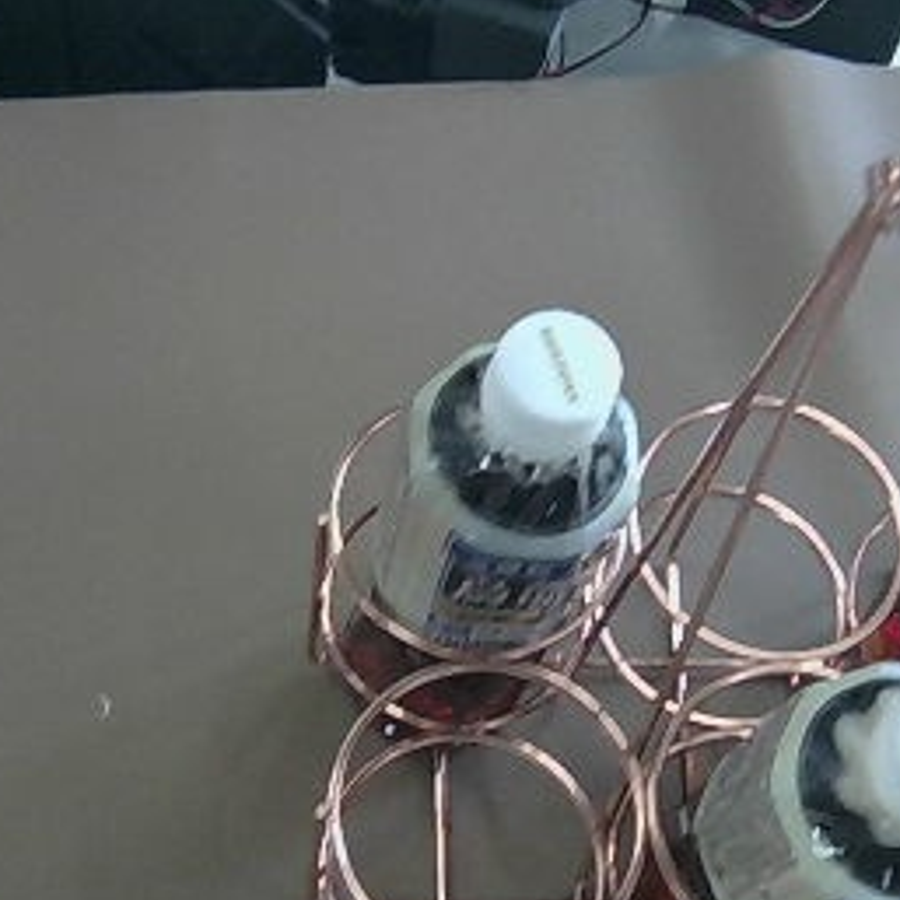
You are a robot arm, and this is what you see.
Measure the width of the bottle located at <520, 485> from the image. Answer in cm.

Close to 5.7 centimeters.

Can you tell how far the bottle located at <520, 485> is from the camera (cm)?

Depth: 39.8 centimeters.

